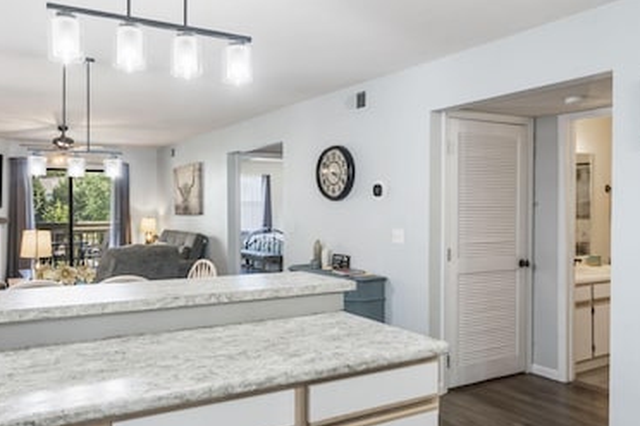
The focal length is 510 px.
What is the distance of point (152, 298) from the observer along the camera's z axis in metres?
1.86

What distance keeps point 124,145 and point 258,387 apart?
7403 millimetres

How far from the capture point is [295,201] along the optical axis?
17.1ft

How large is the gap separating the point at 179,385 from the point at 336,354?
56cm

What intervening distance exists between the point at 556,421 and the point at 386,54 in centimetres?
261

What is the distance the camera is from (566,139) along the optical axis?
435 centimetres

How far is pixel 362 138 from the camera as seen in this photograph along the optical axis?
171 inches

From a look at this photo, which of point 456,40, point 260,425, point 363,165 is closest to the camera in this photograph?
point 260,425

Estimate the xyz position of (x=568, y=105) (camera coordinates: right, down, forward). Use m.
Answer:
(1.76, -0.79, 4.04)

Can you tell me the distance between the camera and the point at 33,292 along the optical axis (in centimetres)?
192

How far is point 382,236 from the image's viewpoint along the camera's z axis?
419 centimetres

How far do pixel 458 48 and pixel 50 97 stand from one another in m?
3.49

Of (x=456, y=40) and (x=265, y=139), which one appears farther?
(x=265, y=139)

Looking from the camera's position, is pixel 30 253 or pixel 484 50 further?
pixel 30 253

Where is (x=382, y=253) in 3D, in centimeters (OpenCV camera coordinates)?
(46, 31, 419)

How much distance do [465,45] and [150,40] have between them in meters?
2.00

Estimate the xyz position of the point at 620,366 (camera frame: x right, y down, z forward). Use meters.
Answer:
(1.47, 0.77, 2.88)

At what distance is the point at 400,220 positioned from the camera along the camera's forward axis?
4023 mm

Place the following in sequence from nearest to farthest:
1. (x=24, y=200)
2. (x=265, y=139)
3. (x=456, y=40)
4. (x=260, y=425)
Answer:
(x=260, y=425)
(x=456, y=40)
(x=265, y=139)
(x=24, y=200)

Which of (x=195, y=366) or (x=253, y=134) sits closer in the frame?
(x=195, y=366)

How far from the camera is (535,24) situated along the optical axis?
310 cm

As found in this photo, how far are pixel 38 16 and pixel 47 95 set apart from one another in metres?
2.08

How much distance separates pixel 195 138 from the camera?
7.27 m
